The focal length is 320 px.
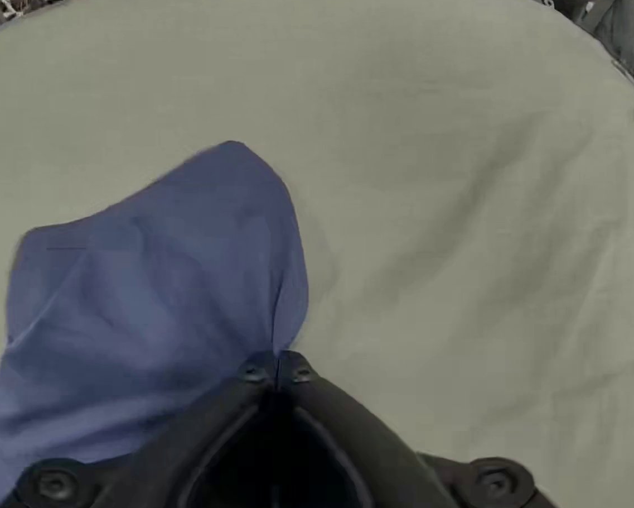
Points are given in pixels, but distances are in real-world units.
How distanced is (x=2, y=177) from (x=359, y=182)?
0.826ft

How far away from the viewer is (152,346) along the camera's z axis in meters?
0.106

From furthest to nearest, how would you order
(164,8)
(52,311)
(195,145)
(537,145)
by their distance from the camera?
(164,8) > (537,145) > (195,145) > (52,311)

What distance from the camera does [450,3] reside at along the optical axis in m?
0.318

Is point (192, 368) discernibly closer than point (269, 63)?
Yes

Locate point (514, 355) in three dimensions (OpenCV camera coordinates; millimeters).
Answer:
(91, 48, 126)

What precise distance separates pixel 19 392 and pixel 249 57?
0.860 feet

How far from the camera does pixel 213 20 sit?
250 millimetres

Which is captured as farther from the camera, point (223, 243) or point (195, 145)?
point (195, 145)

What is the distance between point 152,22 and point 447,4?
1.240ft

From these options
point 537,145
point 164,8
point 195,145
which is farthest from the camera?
point 164,8

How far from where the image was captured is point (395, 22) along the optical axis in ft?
0.856

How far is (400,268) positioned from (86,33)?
0.439 metres

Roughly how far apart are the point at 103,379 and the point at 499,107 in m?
0.294

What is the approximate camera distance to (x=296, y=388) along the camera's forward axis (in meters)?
0.088

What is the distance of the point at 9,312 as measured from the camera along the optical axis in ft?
0.339

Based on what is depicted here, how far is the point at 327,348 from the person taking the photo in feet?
0.407

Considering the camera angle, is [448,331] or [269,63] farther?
[269,63]

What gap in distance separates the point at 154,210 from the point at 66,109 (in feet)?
0.559

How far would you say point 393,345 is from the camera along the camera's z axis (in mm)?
126

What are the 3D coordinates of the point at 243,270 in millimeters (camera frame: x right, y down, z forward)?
(-28, 7, 121)

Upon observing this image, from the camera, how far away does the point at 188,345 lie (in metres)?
0.109

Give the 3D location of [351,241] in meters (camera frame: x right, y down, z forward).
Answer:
(0.016, -0.005, 0.145)
